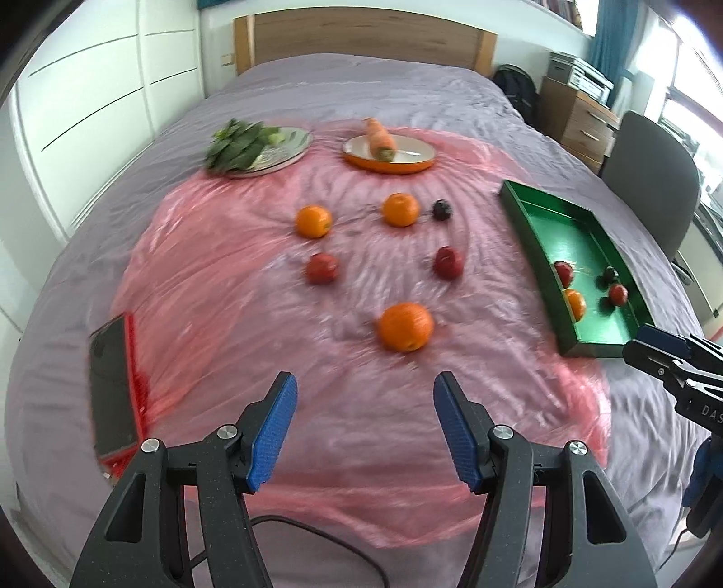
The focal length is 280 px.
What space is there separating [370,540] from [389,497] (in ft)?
0.120

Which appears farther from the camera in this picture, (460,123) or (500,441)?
(460,123)

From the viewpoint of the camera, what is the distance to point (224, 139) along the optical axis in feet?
1.183

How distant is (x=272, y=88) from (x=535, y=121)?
1.594 metres

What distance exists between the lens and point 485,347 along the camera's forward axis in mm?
230

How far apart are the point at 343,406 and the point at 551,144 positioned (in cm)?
107.9

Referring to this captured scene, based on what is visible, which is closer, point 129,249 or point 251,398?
point 251,398

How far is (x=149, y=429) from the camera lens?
17.4 centimetres

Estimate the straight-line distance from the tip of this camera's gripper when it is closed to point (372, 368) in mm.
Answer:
89

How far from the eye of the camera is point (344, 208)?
34.4 cm

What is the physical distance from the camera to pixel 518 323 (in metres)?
0.247

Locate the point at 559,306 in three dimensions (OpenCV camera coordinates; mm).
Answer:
(211, 1, 244)

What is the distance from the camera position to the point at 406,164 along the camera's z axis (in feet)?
1.323

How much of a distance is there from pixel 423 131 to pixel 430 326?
1.548 feet

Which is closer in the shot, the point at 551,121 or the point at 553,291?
the point at 553,291

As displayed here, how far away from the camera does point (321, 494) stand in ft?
0.517

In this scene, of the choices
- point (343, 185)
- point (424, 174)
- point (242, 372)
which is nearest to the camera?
point (242, 372)

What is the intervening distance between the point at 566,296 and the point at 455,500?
233mm

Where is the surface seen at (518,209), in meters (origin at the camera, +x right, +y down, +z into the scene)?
(0.222, -0.137, 0.334)

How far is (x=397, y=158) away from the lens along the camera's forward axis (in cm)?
44.1

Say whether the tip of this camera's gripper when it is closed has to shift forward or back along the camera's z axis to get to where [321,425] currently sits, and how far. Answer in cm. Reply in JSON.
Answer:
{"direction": "forward", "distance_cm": 5.8}

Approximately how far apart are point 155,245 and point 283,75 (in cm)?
116.7

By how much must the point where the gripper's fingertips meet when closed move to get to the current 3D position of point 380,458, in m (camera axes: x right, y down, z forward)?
(0.013, 0.074, 0.046)

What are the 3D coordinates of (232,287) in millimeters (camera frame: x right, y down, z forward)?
(-128, -17, 249)

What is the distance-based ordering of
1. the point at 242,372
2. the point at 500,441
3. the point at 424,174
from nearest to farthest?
the point at 500,441
the point at 242,372
the point at 424,174

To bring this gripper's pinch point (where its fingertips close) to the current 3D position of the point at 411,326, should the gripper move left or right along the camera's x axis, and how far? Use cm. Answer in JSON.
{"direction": "right", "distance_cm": 4.0}

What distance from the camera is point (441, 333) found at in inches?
9.40
